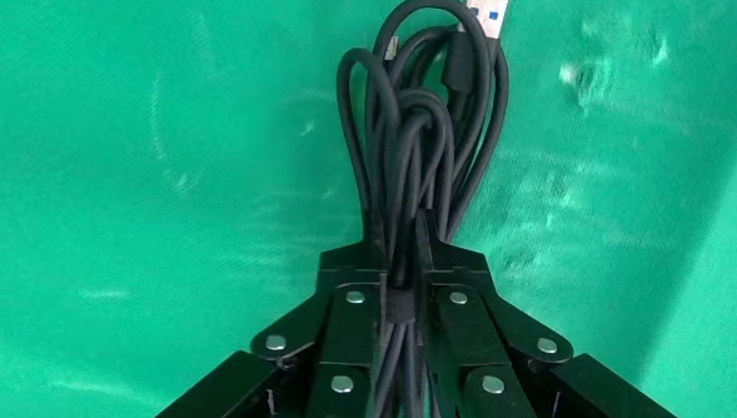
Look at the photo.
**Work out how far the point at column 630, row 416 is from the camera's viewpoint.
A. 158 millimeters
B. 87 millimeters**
B

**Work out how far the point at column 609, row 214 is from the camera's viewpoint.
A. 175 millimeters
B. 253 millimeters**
A

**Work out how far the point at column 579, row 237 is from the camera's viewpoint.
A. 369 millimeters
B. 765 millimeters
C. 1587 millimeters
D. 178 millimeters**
D

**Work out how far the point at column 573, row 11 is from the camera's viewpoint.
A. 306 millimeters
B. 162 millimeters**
B

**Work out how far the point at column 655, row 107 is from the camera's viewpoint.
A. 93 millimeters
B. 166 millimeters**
B

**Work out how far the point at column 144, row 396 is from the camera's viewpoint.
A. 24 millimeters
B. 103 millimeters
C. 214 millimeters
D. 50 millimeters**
C

